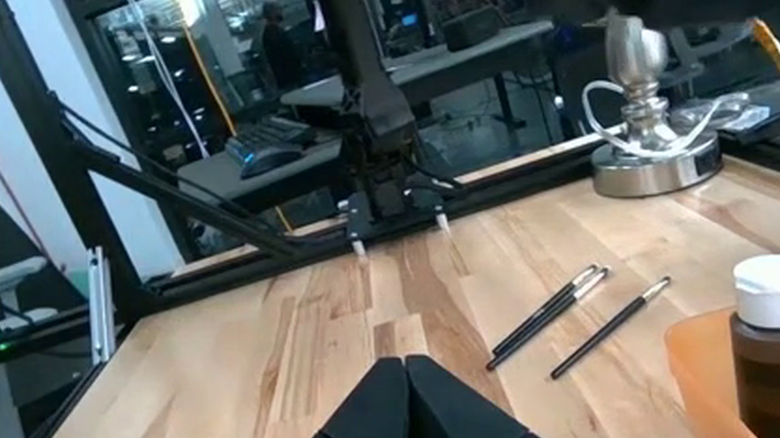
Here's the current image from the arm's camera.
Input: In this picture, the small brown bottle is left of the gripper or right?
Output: right
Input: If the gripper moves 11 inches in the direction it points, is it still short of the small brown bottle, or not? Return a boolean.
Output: false
